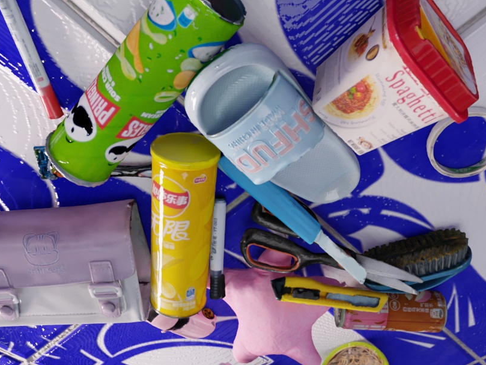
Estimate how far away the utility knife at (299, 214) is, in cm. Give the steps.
Edges: (223, 155), (367, 277)
Real size across the view ≈ 21.5 cm
Size in the image = √((367 - 223)² + (277 - 155)²) = 189 px
Focal length ≈ 550 px
Distance from the camera = focal length × real size / size in the image = 550 × 21.5 / 189 = 62.6 cm
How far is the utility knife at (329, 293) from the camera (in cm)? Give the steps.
Edges: (271, 286), (387, 300)
Real size across the view ≈ 14.3 cm
Size in the image = √((387 - 271)² + (300 - 286)²) = 117 px
Distance from the camera = focal length × real size / size in the image = 550 × 14.3 / 117 = 67.2 cm
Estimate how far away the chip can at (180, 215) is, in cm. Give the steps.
Edges: (186, 132), (184, 318)
Real size across the view ≈ 21.0 cm
Size in the image = √((186 - 184)² + (318 - 132)²) = 186 px
Distance from the camera = focal length × real size / size in the image = 550 × 21.0 / 186 = 62.1 cm
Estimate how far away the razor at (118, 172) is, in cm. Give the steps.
Edges: (37, 161), (151, 173)
Real size across the view ≈ 12.6 cm
Size in the image = √((151 - 37)² + (173 - 161)²) = 115 px
Distance from the camera = focal length × real size / size in the image = 550 × 12.6 / 115 = 60.3 cm
